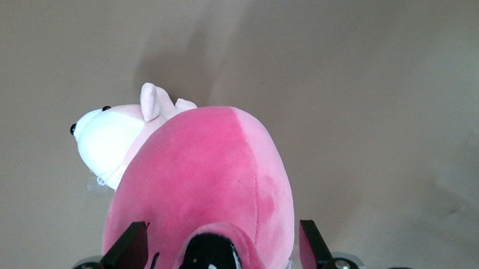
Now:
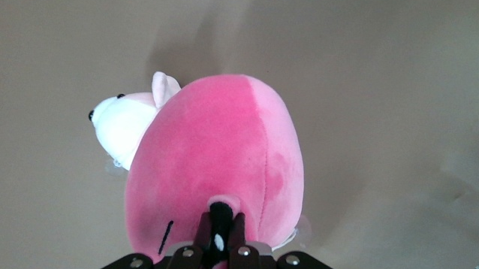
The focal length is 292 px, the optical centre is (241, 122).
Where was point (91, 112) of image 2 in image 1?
[74, 125]
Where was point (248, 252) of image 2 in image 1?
on the gripper
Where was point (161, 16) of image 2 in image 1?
[151, 25]
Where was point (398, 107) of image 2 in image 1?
[394, 121]
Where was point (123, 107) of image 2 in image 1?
[108, 121]
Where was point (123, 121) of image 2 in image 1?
[108, 135]
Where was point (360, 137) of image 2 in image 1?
[356, 151]
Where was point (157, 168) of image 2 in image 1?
[145, 194]
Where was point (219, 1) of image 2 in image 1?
[212, 10]
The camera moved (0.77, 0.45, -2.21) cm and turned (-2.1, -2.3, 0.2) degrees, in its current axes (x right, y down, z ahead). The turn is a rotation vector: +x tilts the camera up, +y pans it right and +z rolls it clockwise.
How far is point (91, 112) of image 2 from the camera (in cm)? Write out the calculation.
In image 1: (74, 125)
Lens distortion: small
Corrected for the turn = (74, 125) rotated by (2.1, 2.3, -0.2) degrees = (89, 115)
Shift in y = 115 - 112 = 3 px, too small to triangulate
Estimated depth ≈ 36.5 cm
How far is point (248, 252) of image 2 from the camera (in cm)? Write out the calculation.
In image 1: it moves with the camera, so can't triangulate
Estimated depth ≈ 11.6 cm
